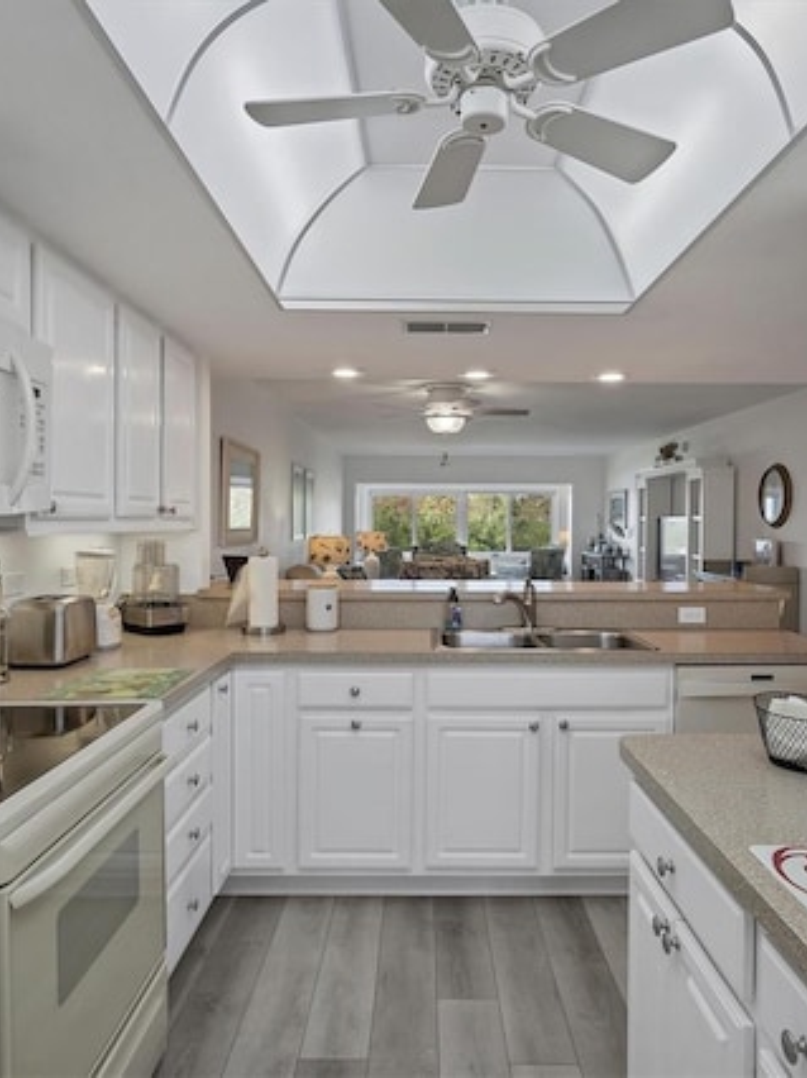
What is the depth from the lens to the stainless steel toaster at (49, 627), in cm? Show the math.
Opposite edges: (3, 631), (96, 631)
Real span across the view ≈ 28.4 cm
Apparent span = 96 - 3 = 93 px
Focal length ≈ 770 px
Distance = focal length × real span / apparent span = 770 × 28.4 / 93 = 235.1 cm
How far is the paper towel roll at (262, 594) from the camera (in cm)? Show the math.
Opposite edges: (262, 554), (263, 633)
Real span across the view ≈ 30.7 cm
Apparent span = √((263 - 262)² + (633 - 554)²) = 79 px
Distance = focal length × real span / apparent span = 770 × 30.7 / 79 = 299.2 cm
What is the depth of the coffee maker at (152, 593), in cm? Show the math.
Opposite edges: (152, 539), (152, 635)
Real span across the view ≈ 38.9 cm
Apparent span = 635 - 539 = 96 px
Distance = focal length × real span / apparent span = 770 × 38.9 / 96 = 312.0 cm
